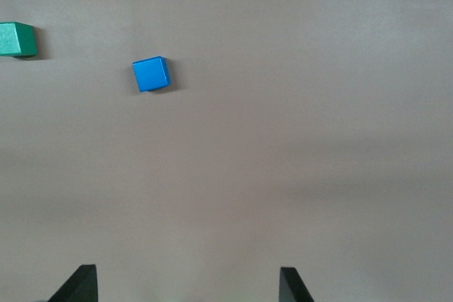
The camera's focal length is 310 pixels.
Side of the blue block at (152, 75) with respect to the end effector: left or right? left
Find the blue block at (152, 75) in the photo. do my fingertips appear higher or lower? lower
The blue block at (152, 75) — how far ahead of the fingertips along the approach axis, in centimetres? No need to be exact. 38
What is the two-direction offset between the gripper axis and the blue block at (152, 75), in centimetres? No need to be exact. left 9 and up 16
